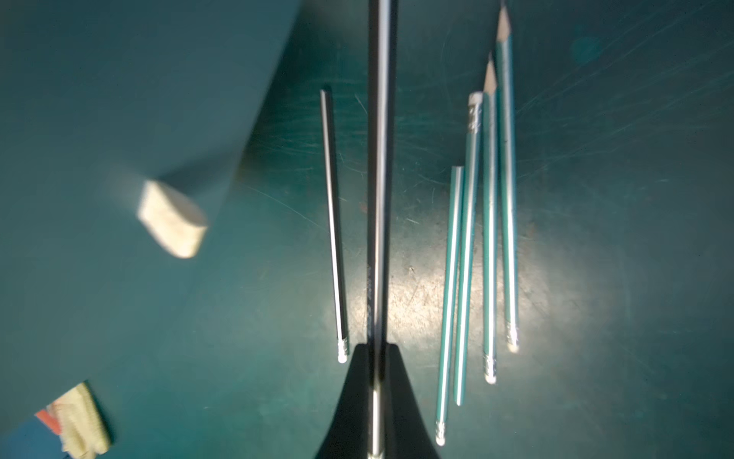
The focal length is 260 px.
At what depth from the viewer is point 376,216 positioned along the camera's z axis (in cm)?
7.9

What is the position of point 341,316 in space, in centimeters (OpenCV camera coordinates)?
(-1.9, 6.9, 20.2)

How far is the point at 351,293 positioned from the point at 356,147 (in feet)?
0.327

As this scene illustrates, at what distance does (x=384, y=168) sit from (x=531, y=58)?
12.0cm

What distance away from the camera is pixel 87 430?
1.215 feet

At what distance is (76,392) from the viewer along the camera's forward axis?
36.3cm

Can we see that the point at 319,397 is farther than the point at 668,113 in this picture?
Yes

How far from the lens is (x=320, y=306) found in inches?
8.15

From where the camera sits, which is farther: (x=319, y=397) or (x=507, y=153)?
(x=319, y=397)

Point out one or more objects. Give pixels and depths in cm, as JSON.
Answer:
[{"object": "black pencil", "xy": [381, 159], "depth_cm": 7.4}, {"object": "tabletop", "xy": [616, 199], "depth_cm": 13.4}]

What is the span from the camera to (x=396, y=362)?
0.087m

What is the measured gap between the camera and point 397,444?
0.061m

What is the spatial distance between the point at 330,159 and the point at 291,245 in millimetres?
72

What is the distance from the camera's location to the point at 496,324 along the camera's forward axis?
0.164 m

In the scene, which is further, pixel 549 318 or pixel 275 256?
pixel 275 256

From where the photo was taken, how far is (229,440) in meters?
0.278

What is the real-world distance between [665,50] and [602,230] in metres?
0.081

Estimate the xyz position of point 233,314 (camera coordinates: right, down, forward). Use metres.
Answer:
(-0.124, 0.081, 0.240)
